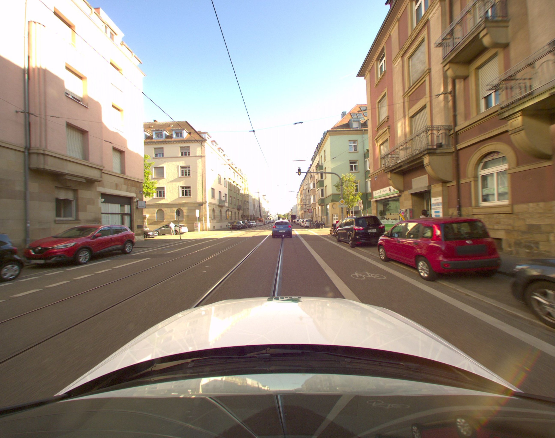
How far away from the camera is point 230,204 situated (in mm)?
47293

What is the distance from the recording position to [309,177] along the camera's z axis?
6210cm

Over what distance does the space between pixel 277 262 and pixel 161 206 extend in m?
32.5

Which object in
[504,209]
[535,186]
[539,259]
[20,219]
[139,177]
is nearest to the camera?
[539,259]

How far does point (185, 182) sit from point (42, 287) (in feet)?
99.5

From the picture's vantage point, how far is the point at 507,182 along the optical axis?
6.95 meters

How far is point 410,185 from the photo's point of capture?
11933 mm

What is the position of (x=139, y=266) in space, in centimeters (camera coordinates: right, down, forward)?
(-524, 179, 770)

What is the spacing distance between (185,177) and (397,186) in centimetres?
3050

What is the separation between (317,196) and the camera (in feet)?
160

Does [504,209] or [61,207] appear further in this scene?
[61,207]

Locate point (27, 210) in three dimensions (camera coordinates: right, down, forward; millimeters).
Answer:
(-12358, -335, 10114)

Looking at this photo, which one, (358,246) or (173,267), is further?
(358,246)

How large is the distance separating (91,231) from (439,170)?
15980 millimetres

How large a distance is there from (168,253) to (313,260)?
7747 mm

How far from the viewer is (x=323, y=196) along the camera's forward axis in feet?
129

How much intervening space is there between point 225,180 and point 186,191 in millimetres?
9123

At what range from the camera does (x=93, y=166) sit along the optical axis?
13.0 metres

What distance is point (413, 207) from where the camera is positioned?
38.9ft

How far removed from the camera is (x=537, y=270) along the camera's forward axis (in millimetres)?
2975

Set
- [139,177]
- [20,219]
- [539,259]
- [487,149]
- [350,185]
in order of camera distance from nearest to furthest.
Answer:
[539,259], [487,149], [20,219], [139,177], [350,185]

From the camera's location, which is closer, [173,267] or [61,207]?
[173,267]

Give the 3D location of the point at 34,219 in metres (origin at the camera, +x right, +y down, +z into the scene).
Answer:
(-12.35, 0.07, 10.39)
